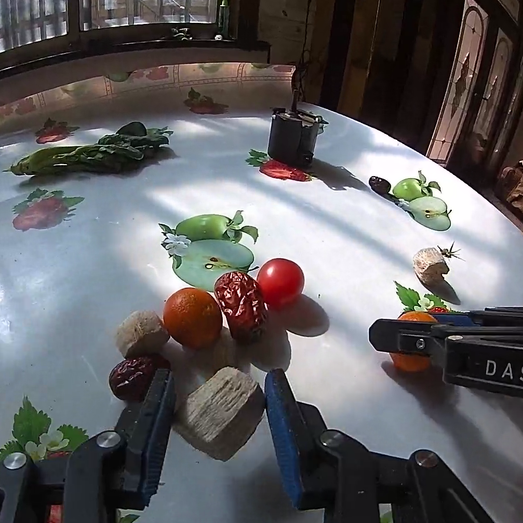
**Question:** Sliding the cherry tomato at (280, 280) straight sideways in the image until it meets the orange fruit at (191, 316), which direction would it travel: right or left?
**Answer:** left

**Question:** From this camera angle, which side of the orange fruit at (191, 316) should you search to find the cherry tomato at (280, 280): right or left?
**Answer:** right

